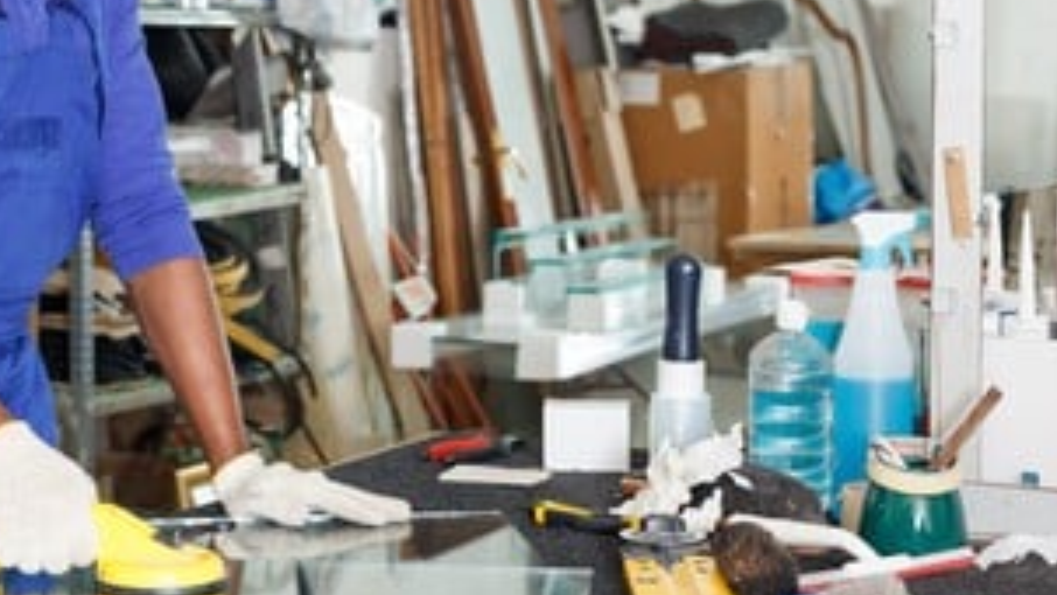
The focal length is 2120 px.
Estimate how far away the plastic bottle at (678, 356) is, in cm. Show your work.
Edges: (681, 253), (681, 449)
True span ≈ 18.9 cm
Span in the image = 449 - 253 = 196 px
Depth = focal length · true span / span in the image = 2120 · 18.9 / 196 = 204.4 cm
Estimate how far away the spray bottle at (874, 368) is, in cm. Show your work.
Edges: (862, 213), (862, 480)
True span ≈ 27.4 cm
Span in the image = 480 - 213 = 267 px
Depth = focal length · true span / span in the image = 2120 · 27.4 / 267 = 217.6 cm
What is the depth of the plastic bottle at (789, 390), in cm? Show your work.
Edges: (787, 297), (828, 510)
True span ≈ 22.8 cm
Span in the image = √((828 - 787)² + (510 - 297)²) = 217 px
Depth = focal length · true span / span in the image = 2120 · 22.8 / 217 = 222.7 cm
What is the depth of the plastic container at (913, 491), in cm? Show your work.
Edges: (908, 443), (908, 555)
True span ≈ 10.3 cm
Span in the image = 555 - 443 = 112 px
Depth = focal length · true span / span in the image = 2120 · 10.3 / 112 = 195.0 cm
